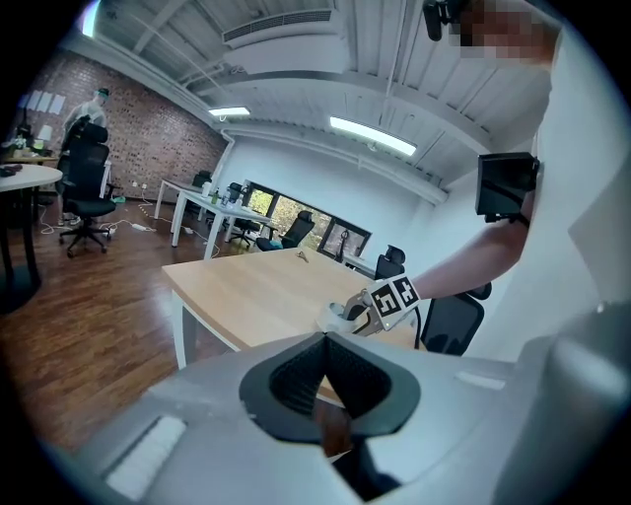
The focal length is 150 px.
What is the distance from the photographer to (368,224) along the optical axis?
295.9 cm

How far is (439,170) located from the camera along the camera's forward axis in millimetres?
2040

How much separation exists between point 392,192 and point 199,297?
3345 millimetres

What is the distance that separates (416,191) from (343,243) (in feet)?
5.354

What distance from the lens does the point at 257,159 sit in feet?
10.712

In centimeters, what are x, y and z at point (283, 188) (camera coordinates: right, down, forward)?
(-80.9, -152.8, 325.8)

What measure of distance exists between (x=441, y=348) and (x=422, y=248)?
2.154m

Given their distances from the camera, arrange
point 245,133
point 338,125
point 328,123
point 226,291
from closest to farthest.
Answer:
point 226,291, point 338,125, point 328,123, point 245,133

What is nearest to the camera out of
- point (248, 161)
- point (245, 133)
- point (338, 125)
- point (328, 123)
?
point (338, 125)

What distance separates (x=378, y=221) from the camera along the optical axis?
290.1 centimetres

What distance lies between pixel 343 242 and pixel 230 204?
6.006 ft

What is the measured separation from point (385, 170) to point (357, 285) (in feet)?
7.551

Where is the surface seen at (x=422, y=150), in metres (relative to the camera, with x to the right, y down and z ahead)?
(1.720, -1.718, 1.861)

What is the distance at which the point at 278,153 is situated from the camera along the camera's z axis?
3.148 m

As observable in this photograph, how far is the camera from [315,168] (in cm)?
303.2

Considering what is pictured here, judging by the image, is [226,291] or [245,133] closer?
[226,291]

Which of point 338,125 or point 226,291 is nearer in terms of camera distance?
point 226,291

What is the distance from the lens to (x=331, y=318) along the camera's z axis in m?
0.335

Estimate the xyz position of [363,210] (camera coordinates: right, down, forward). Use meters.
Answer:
(0.934, -0.906, 2.943)

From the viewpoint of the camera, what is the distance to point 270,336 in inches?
9.86

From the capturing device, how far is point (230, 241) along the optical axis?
265.2 centimetres

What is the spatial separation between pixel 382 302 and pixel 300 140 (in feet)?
10.661
